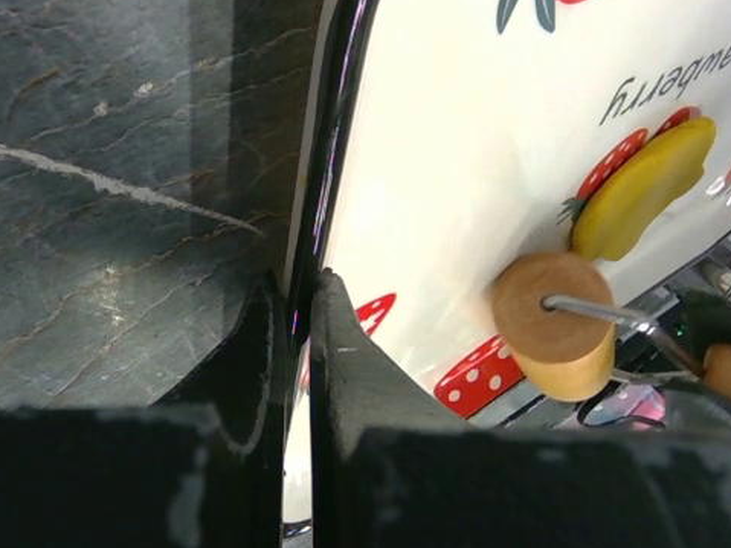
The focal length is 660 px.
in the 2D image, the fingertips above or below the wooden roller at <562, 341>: Above.
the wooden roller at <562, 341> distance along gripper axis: 0.026 m.
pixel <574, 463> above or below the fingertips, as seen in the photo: Below.
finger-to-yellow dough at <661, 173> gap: 0.170 m.
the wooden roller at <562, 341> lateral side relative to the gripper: Right.
